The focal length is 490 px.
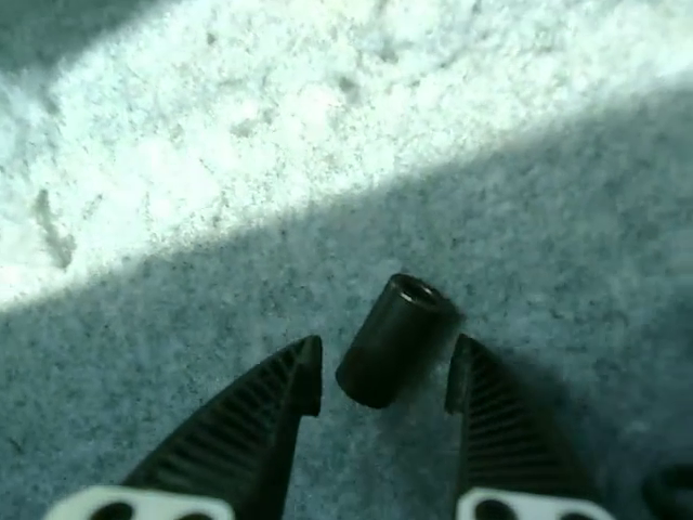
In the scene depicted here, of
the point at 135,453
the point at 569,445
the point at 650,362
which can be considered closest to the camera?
the point at 569,445

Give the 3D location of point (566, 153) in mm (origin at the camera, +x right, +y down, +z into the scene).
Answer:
(49, -25, 116)

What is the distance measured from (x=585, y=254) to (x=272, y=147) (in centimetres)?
8.8

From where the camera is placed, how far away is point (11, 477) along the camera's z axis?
22.0cm

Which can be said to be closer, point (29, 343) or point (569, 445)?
point (569, 445)

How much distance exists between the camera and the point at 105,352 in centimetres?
18.1

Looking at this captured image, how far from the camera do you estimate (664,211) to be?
0.112m

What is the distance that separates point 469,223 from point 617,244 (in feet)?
0.114

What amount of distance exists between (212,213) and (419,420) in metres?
0.089

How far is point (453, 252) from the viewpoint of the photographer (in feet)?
0.427

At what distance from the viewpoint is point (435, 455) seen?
146 mm

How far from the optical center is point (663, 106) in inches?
4.23

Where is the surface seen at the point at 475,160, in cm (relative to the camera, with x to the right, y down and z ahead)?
(2.9, -2.5, 12.3)

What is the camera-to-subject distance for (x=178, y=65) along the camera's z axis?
0.473 ft

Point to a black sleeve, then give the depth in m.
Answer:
[393,338], 0.125 m

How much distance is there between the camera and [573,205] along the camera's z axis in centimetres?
11.8

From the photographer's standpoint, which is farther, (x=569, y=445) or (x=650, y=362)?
(x=650, y=362)
